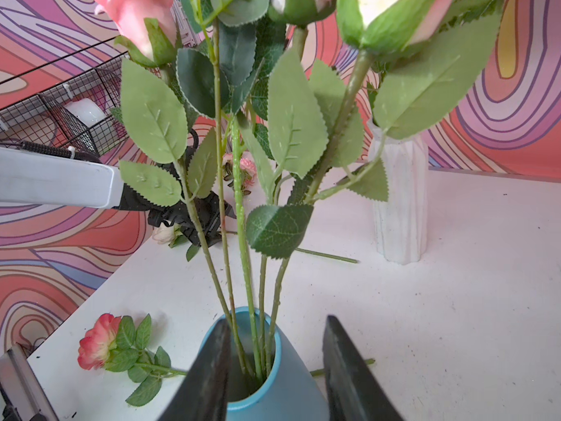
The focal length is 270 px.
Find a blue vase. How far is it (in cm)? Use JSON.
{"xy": [289, 399], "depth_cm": 21.5}
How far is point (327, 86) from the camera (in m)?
0.13
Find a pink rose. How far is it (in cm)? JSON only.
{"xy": [98, 341], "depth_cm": 46.1}
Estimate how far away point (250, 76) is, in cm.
16.5
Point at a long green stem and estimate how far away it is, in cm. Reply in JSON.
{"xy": [365, 59], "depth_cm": 11.6}
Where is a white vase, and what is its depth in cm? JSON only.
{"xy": [401, 215], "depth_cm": 41.9}
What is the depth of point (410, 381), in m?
0.35
